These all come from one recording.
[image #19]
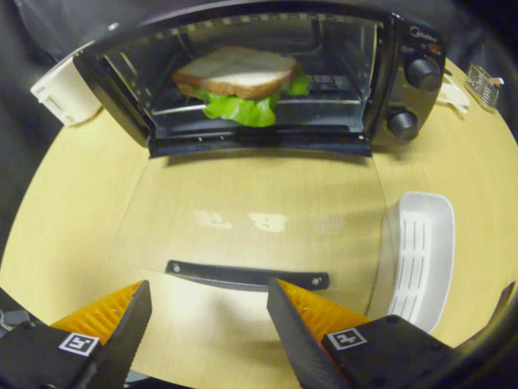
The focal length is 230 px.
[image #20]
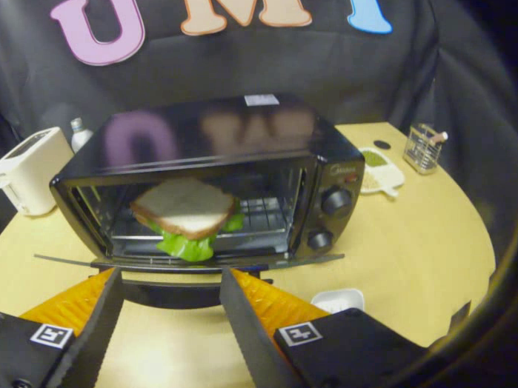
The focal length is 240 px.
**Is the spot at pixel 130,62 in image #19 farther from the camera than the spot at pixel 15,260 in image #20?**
No.

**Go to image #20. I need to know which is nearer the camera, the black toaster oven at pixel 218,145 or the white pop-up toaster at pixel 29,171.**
The black toaster oven.

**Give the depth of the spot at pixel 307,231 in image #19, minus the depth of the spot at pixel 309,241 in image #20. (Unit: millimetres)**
-70 mm.

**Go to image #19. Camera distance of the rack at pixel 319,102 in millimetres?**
209 mm.

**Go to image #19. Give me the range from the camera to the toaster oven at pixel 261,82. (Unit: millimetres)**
179 mm.

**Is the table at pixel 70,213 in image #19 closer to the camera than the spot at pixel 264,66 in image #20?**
Yes.

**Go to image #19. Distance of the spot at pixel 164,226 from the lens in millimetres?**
243 mm.

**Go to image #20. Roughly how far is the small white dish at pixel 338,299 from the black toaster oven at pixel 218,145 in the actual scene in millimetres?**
257 mm.

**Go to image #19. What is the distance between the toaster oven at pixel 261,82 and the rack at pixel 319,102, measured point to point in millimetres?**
64 mm.

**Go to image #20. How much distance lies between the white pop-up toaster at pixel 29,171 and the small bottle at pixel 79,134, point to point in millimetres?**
140 mm.

